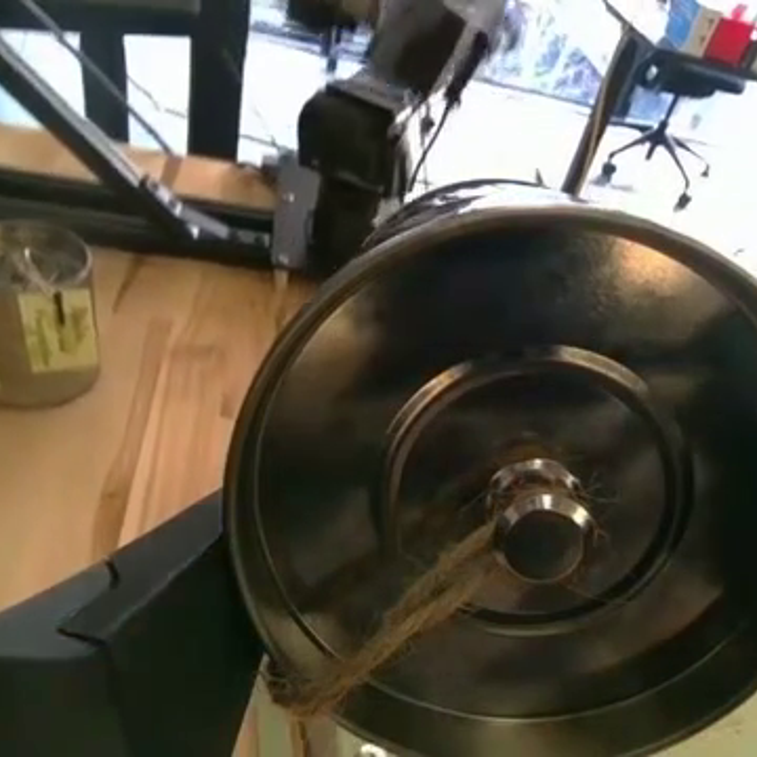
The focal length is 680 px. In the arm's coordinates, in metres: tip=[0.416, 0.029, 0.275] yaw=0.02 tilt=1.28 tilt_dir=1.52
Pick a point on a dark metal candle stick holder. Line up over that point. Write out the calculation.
Dark metal candle stick holder: at (541, 495)
Going straight down, the gripper lands: below the picture
Gap right in the picture ≈ -0.008 m
Gap up in the picture ≈ -0.023 m, ignoring height (the point only appears above the landing spot because of the viewpoint)
Picture right, in the arm's axes = (cos(yaw), sin(yaw)) = (cos(0.02), sin(0.02)) = (1.000, 0.020)
Picture up, in the arm's axes = (-sin(yaw), cos(yaw)) = (-0.020, 1.000)
Move = gap right · picture right + gap up · picture up = -0.008 · (1.000, 0.020) + (-0.023) · (-0.020, 1.000) = (-0.008, -0.023) m
New position = tip + move = (0.416, 0.029) + (-0.008, -0.023) = (0.408, 0.006) m
Length of the move = √((-0.008)² + (-0.023)²) = 0.024 m
Lined up before moving (within 0.02 m)? 0.024 ≥ 0.02, so no
